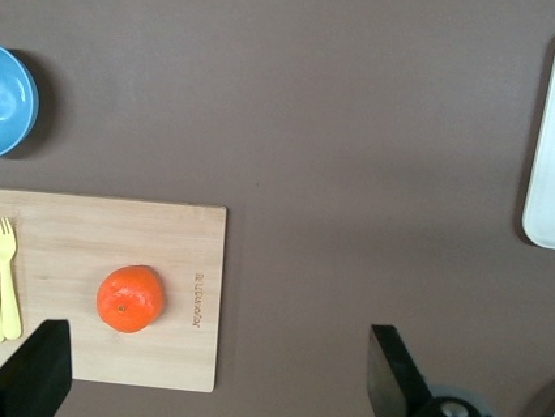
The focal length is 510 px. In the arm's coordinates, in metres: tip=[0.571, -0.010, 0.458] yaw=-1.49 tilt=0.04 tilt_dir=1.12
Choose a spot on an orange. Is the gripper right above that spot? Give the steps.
Orange: at (131, 296)
Going straight down, the gripper lands at: (258, 186)
Offset right in the image ≈ -0.146 m
Offset up in the image ≈ -0.116 m
Image right, in the arm's axes = (cos(yaw), sin(yaw)) = (cos(-1.49), sin(-1.49)) = (0.081, -0.997)
Image up, in the arm's axes = (-sin(yaw), cos(yaw)) = (0.997, 0.081)
Move = offset right · image right + offset up · image up = -0.146 · (0.081, -0.997) + (-0.116) · (0.997, 0.081) = (-0.127, 0.136) m
Goal = tip + move = (0.571, -0.010) + (-0.127, 0.136) = (0.444, 0.126) m
Distance to move = √((-0.127)² + 0.136²) = 0.186 m
Lined up (within 0.02 m)? 0.186 ≥ 0.02, so no
